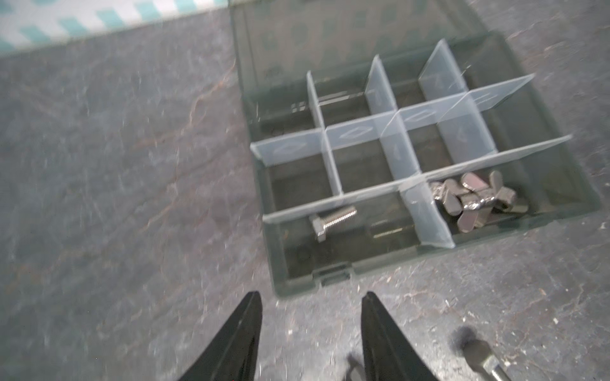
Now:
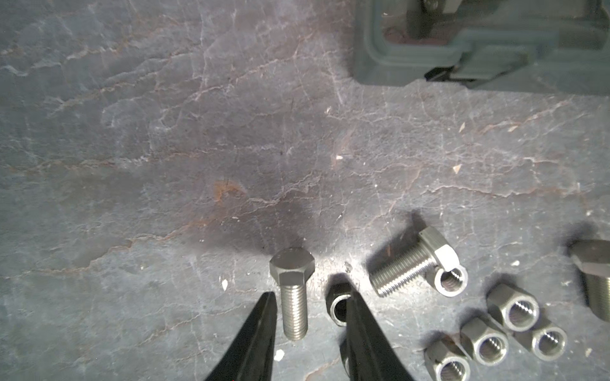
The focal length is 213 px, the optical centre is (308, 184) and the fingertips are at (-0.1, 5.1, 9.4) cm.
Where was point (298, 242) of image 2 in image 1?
out of view
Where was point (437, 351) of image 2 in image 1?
out of view
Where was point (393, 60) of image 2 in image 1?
[292, 285]
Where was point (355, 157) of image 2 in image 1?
[300, 328]
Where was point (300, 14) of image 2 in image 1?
[251, 255]
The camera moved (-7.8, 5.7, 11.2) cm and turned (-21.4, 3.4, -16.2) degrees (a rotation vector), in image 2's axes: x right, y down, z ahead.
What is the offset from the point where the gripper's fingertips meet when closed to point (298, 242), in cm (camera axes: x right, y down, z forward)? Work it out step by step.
Same point in image 1: out of view, so can't triangulate
Depth by eye ≈ 13.9 cm
Right of the camera ≈ -0.7 cm
Down from the camera ≈ 3.5 cm
From the fingertips = (right, down, depth) - fingertips = (-0.7, 3.5, 13.9) - (-0.1, 5.1, 9.4) = (-0.6, -1.6, 4.5) cm
Between the fingers? no
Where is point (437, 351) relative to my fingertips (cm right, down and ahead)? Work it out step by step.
Same point in image 1: out of view, so can't triangulate
Depth by eye ≈ 14.3 cm
Right of the camera ≈ 8.6 cm
Down from the camera ≈ 10.6 cm
From the fingertips = (right, down, depth) - fingertips = (8.6, 10.6, 14.3) - (-0.1, 5.1, 9.4) = (8.7, 5.5, 4.9) cm
Between the fingers? no
